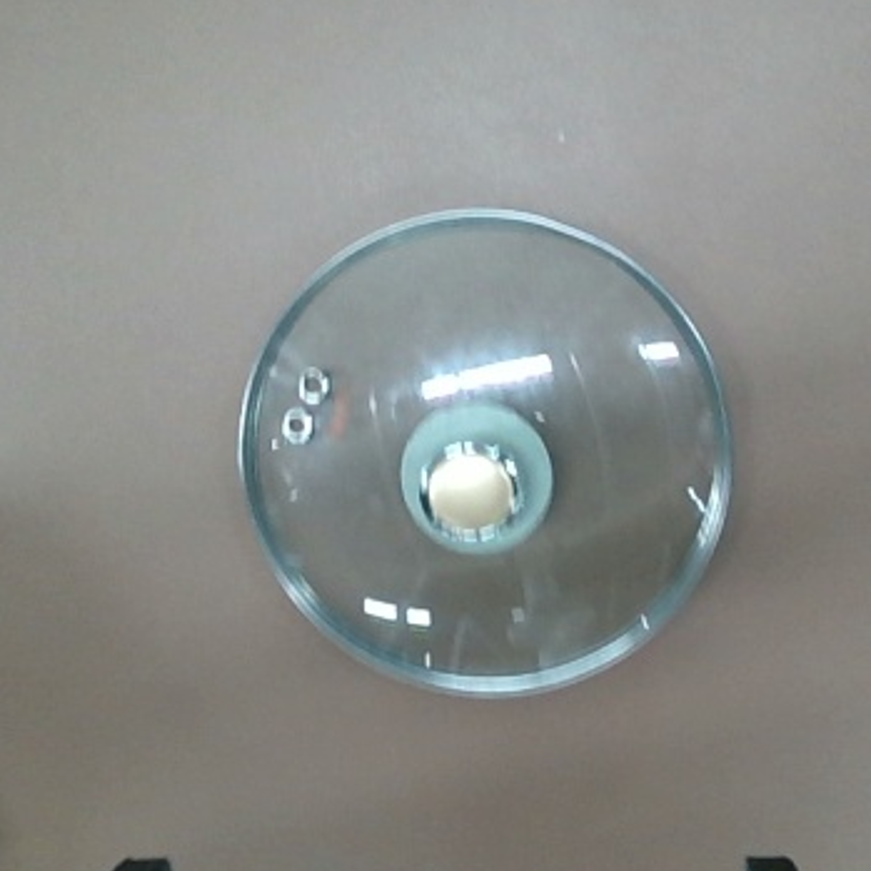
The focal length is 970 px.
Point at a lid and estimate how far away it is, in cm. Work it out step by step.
Position in the image: (490, 428)
Opposite edges: (268, 343), (705, 561)
Apparent size = sqrt((705 - 268)**2 + (561 - 343)**2) = 488 px
Real size ~ 24.0 cm
Depth = focal length * real size / apparent size = 970 * 24.0 / 488 = 47.7 cm
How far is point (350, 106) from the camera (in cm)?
43.9
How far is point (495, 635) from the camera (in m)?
0.50
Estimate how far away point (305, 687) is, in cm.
51.3
